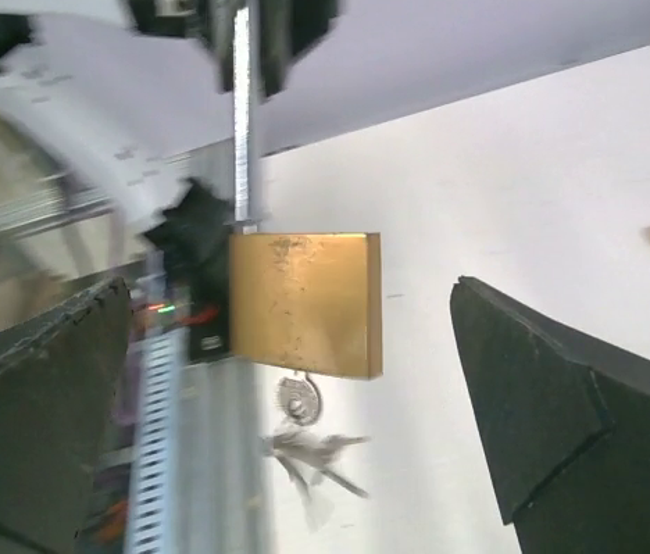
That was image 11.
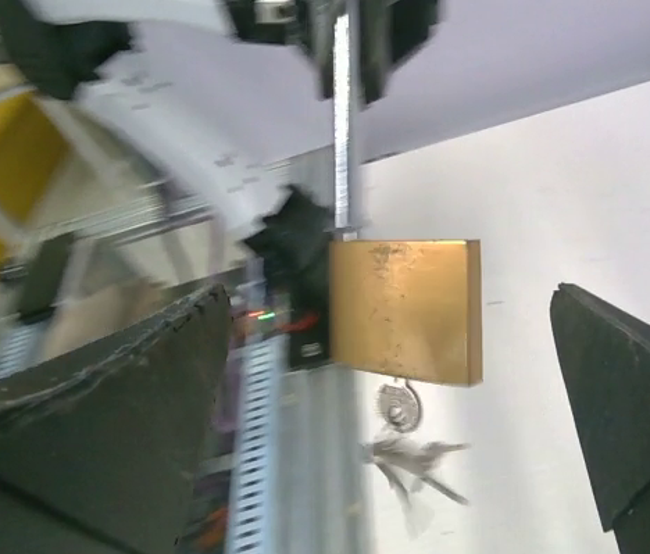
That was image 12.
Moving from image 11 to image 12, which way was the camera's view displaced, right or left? left
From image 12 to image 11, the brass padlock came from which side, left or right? right
